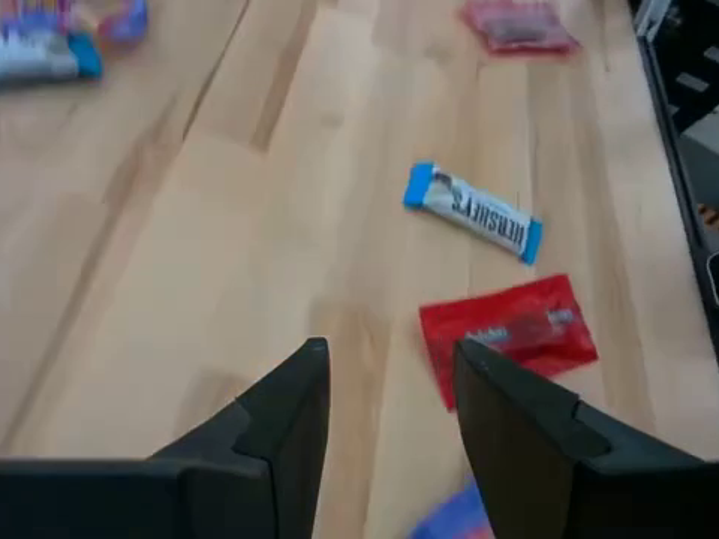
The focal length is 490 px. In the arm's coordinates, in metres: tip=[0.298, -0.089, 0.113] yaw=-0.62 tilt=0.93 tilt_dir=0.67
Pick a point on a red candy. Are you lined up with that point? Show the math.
Red candy: at (526, 321)
Where the gripper would land if lowered vertically: (276, 452)
Offset right in the image ≈ 0.132 m
Offset up in the image ≈ 0.076 m
Image right, in the arm's axes = (cos(yaw), sin(yaw)) = (cos(-0.62), sin(-0.62)) = (0.814, -0.581)
Image up, in the arm's axes = (-sin(yaw), cos(yaw)) = (0.581, 0.814)
Move = offset right · image right + offset up · image up = 0.132 · (0.814, -0.581) + 0.076 · (0.581, 0.814) = (0.152, -0.015) m
Goal = tip + move = (0.298, -0.089) + (0.152, -0.015) = (0.450, -0.104) m
Distance to move = √(0.152² + (-0.015)²) = 0.153 m
Lined up (within 0.02 m)? 0.153 ≥ 0.02, so no
